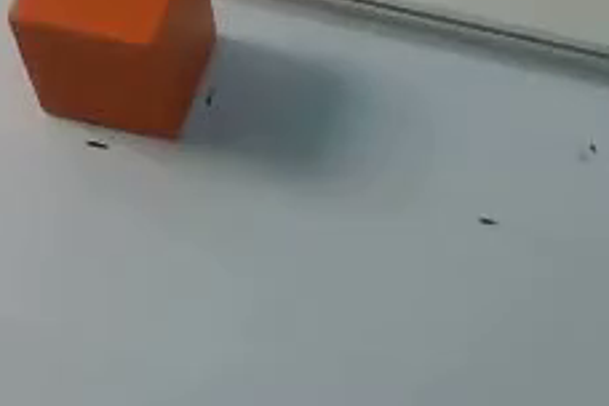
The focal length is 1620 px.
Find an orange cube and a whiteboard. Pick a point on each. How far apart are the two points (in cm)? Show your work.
Orange cube: pixel (113, 22), depth ~ 51.7 cm
Whiteboard: pixel (463, 313), depth ~ 52.6 cm
Difference in the image plane ~ 14.4 cm
Depth difference = 52.6 - 51.7 = 0.9 cm
Straight-line distance = sqrt(difference in the image plane**2 + depth difference**2) = sqrt(14.4**2 + 0.9**2) = 14.4 cm
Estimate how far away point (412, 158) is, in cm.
55.5
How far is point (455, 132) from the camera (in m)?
0.559
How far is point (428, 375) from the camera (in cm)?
51.6
